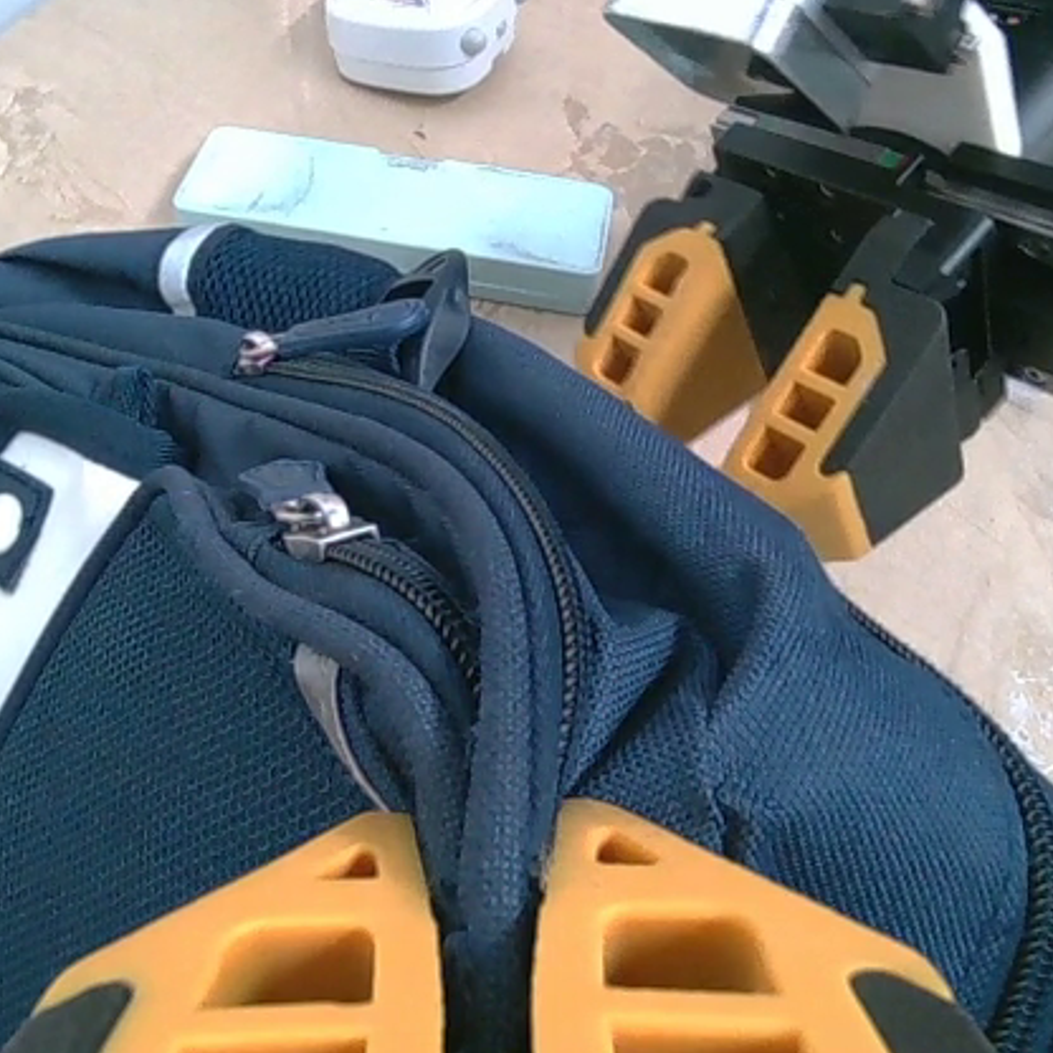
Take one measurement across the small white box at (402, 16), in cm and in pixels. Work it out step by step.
True span: about 10.2 cm
Edge pixels: (324, 5), (514, 32)
Apparent span = sqrt((514 - 324)^2 + (32 - 5)^2) = 192 px
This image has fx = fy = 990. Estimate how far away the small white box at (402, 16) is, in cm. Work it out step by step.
Depth = focal length * true span / apparent span = 990 * 10.2 / 192 = 52.6 cm
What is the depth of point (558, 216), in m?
0.45
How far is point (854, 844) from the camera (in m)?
0.10
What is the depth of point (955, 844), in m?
0.11
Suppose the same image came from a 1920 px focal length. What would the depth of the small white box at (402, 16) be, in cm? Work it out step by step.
Depth = focal length * true span / apparent span = 1920 * 10.2 / 192 = 102.0 cm
